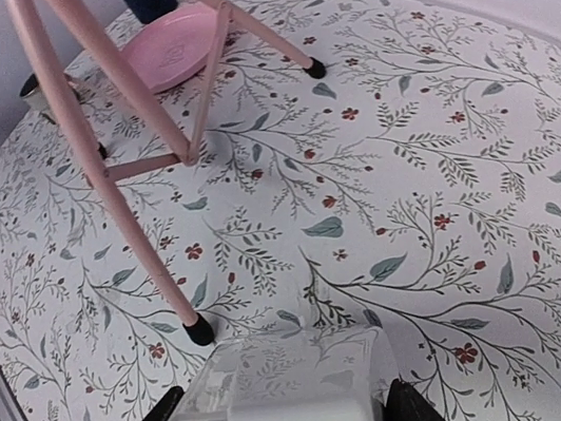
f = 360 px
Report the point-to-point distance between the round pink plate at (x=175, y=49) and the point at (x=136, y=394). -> 460 mm
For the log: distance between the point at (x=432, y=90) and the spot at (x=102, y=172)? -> 311 mm
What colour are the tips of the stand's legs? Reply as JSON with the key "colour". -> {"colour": "black"}
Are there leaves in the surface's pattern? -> Yes, the surface's pattern includes leaves.
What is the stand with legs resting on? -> The stand is resting on a white surface with a floral pattern.
